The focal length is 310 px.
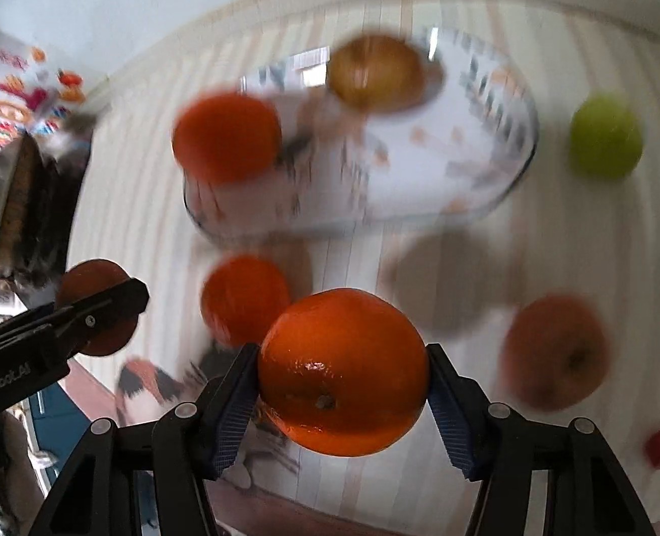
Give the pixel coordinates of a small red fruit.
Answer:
(659, 448)

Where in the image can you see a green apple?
[605,139]

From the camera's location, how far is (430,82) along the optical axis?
19.5 cm

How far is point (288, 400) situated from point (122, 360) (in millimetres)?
332

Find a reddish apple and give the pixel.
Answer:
(555,353)

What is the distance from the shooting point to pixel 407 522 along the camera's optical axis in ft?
0.555

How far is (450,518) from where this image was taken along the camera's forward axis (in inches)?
6.23

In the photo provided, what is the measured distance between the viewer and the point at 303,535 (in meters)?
0.196

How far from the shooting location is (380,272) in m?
0.203

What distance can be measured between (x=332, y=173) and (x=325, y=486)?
0.237 m

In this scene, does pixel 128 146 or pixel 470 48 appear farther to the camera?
pixel 128 146

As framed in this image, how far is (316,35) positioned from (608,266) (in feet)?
1.076

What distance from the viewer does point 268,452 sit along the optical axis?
0.715ft

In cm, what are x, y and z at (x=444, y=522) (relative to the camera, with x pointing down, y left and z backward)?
(18.6, -8.2, -15.9)

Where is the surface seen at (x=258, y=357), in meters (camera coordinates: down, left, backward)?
(0.031, 0.025, -0.102)

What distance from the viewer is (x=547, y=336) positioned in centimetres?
11.0

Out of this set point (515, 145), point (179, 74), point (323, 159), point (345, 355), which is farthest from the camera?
point (179, 74)

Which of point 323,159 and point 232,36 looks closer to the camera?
point 323,159

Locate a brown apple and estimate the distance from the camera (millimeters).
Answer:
(376,73), 157 millimeters

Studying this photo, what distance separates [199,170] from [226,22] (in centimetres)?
24.7

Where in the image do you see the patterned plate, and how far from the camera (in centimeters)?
[510, 179], 15.0 centimeters

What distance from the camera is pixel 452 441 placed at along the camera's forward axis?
7.3 cm
